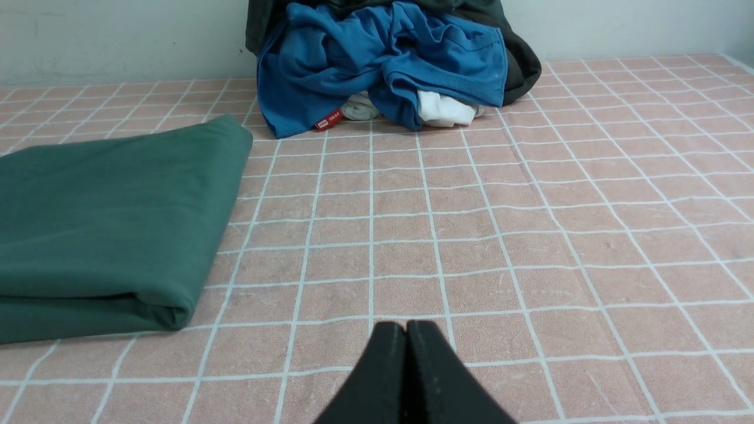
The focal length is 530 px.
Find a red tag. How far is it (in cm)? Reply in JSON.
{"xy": [331, 119], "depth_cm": 57.1}
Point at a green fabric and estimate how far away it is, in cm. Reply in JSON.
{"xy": [116, 205], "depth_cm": 38.9}
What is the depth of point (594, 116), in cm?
58.5
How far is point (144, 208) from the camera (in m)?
0.383
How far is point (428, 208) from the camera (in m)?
0.443
